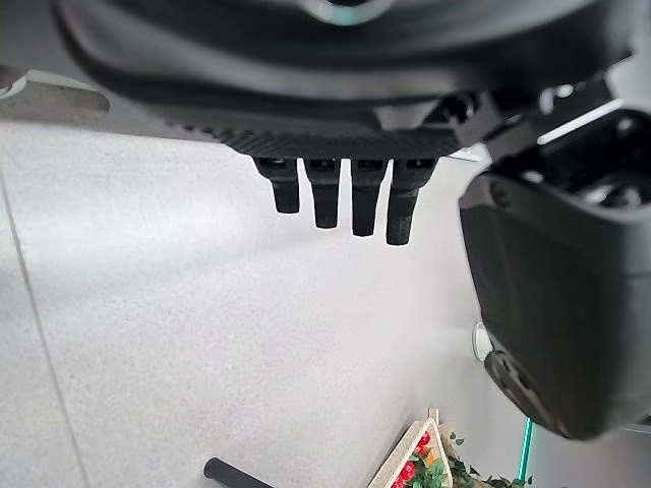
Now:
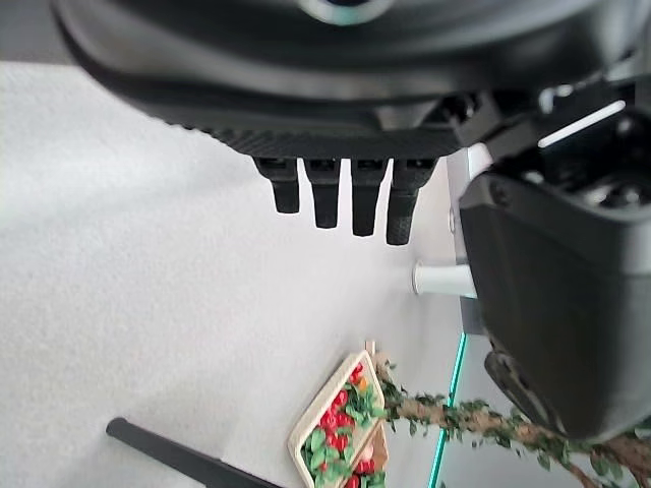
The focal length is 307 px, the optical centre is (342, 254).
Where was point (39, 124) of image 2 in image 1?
[191, 194]
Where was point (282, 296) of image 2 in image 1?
[352, 351]
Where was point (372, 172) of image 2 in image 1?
on the gripper
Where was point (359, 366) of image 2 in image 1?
[426, 436]
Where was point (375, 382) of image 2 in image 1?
[443, 457]
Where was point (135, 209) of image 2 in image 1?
[247, 263]
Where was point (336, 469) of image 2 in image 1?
out of view
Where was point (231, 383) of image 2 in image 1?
[306, 437]
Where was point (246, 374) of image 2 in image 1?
[319, 430]
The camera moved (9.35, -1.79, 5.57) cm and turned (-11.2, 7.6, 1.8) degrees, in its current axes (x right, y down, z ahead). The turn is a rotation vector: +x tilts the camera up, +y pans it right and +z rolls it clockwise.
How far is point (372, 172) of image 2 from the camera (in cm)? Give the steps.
Same point in image 1: it moves with the camera, so can't triangulate
Depth ≈ 11.2 cm
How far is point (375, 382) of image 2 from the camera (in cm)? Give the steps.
Same point in image 1: (443, 457)
Lens distortion: small
Corrected for the turn = (443, 457) rotated by (11.2, -7.6, -1.8) degrees = (397, 373)
Disparity in x = 397 - 375 = 22 px
Pixels from centre = 397 - 342 = 55 px
Depth = (focal length × move right - pixels from centre × move ahead) / disparity = (307 × 9.35 - 55 × 5.57) / 22 = (2870.45 - 306.35) / 22 = 2564.1 / 22 = 116.5 cm
